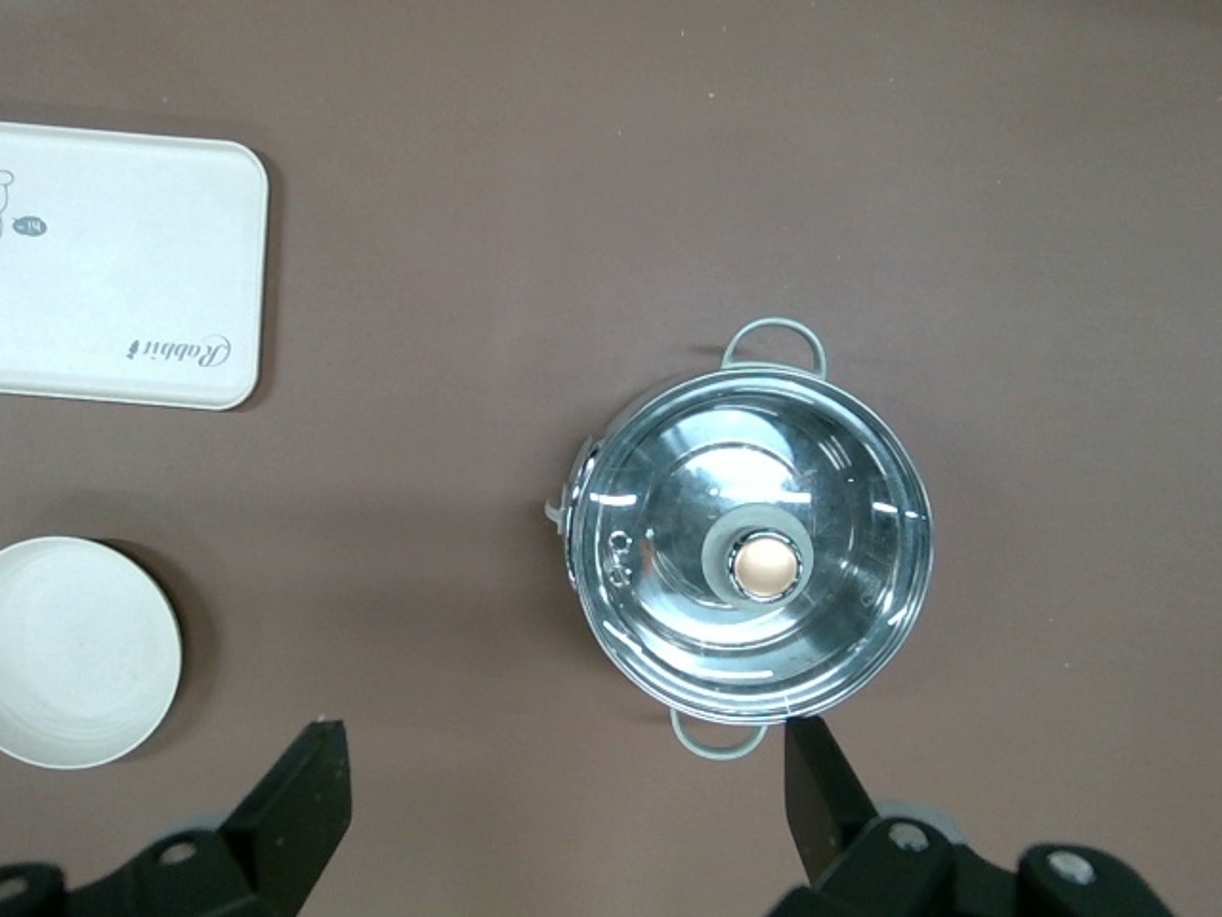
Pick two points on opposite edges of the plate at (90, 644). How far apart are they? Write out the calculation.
Actual size ~ 19.1 cm
Edge pixels: (90, 541), (90, 765)
Size in the image = 765 - 541 = 224 px
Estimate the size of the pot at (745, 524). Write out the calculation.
Actual size ~ 24.5 cm
Edge pixels: (648, 392), (849, 692)
Size in the image = sqrt((849 - 648)**2 + (692 - 392)**2) = 361 px
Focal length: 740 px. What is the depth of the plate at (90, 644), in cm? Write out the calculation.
Distance = focal length * actual size / size in the image = 740 * 19.1 / 224 = 63.1 cm
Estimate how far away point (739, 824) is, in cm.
64.4
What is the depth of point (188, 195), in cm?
60.6
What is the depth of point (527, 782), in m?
0.644
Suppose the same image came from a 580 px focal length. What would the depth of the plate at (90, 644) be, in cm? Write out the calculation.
Distance = focal length * actual size / size in the image = 580 * 19.1 / 224 = 49.5 cm
